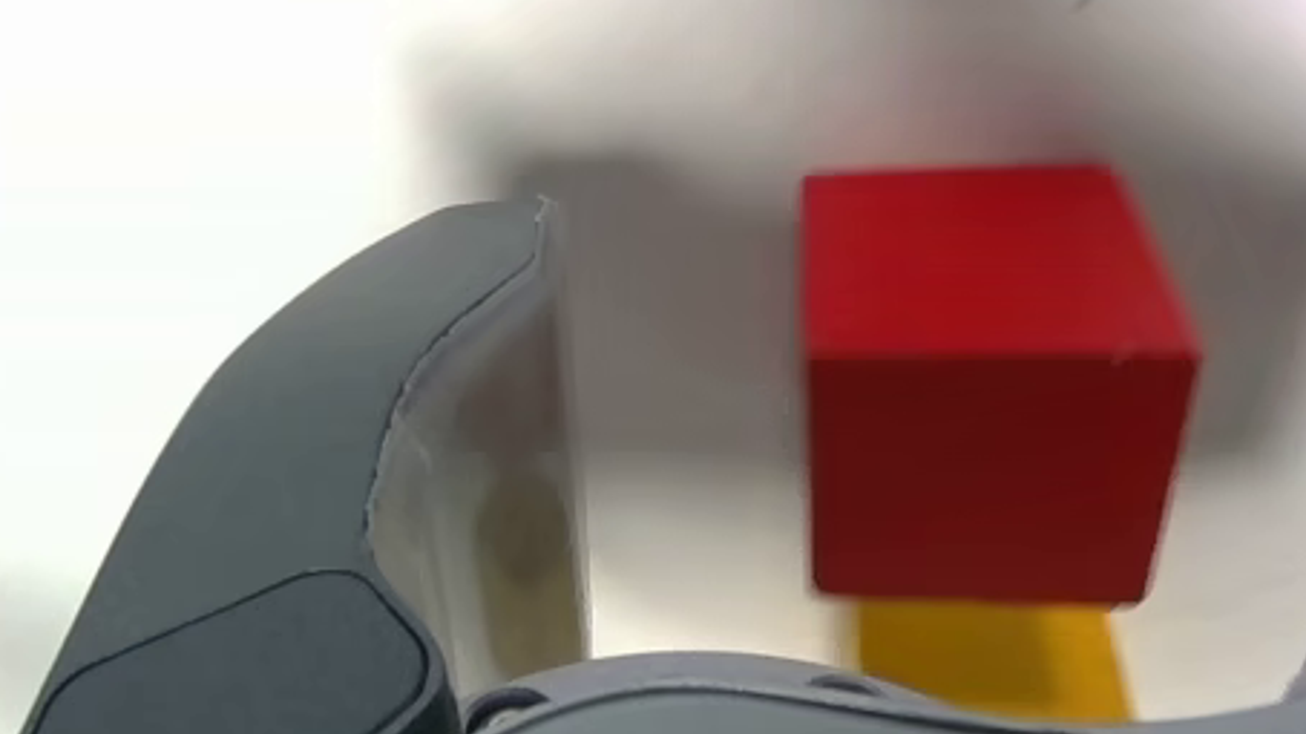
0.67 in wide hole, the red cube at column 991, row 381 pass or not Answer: no
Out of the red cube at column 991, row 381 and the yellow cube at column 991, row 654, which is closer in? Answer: red cube
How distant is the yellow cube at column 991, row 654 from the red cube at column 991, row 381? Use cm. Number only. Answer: 7.7
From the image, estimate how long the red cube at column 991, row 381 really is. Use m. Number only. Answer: 0.054
